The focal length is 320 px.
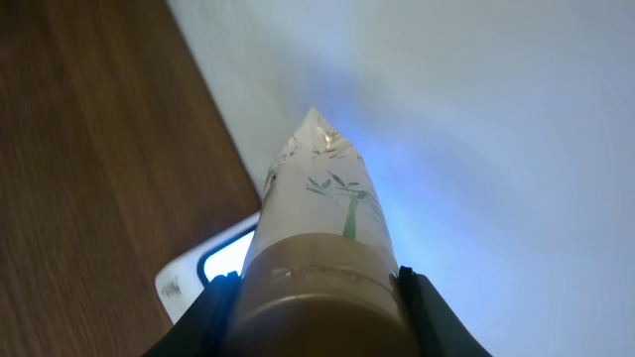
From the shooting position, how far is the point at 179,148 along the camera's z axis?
0.39m

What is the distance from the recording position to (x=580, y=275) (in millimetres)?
173

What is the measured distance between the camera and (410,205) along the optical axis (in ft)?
0.80

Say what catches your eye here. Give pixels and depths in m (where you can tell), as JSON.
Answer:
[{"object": "tube", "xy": [319, 214], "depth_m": 0.103}, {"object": "scanner", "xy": [210, 270]}]

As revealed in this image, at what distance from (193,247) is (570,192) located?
1.067ft

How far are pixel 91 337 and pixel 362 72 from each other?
0.31 metres

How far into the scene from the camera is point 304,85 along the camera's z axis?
0.30 metres

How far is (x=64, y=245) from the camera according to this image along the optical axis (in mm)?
290

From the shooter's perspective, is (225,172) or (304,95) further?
(225,172)

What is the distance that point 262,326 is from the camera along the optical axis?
71 millimetres

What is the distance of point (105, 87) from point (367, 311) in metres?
0.43

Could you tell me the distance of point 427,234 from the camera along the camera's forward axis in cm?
23.9

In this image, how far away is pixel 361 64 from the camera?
248 mm

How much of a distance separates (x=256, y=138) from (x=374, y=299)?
1.089 ft

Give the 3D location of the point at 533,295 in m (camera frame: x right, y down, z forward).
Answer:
(0.133, 0.071, 0.193)

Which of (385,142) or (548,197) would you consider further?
(385,142)

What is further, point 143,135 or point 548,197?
point 143,135

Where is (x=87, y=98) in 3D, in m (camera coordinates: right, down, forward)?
(-0.259, -0.090, 0.363)
